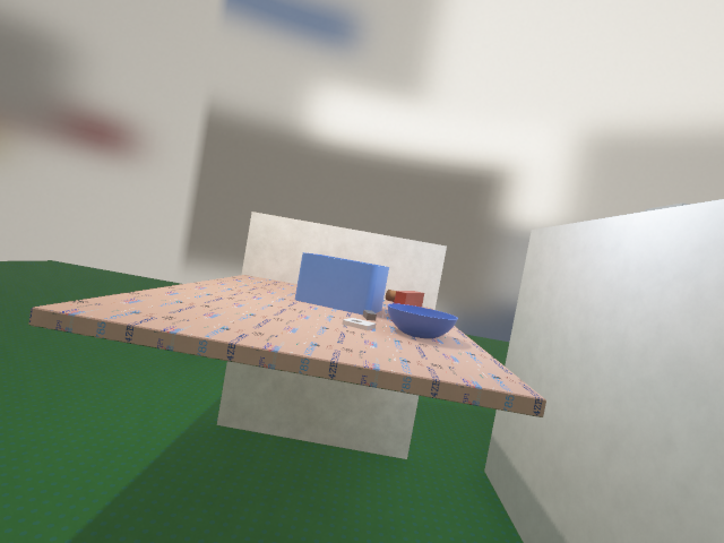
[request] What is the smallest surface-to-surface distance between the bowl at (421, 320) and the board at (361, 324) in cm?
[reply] 3.8
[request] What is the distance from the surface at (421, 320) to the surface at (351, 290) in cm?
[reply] 30.9
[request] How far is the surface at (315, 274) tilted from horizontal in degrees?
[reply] 90
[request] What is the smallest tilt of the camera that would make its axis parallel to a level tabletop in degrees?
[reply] 2
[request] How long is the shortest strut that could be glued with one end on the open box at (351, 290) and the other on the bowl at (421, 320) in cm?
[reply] 11.9
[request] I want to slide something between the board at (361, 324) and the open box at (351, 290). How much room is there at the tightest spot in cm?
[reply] 15.0
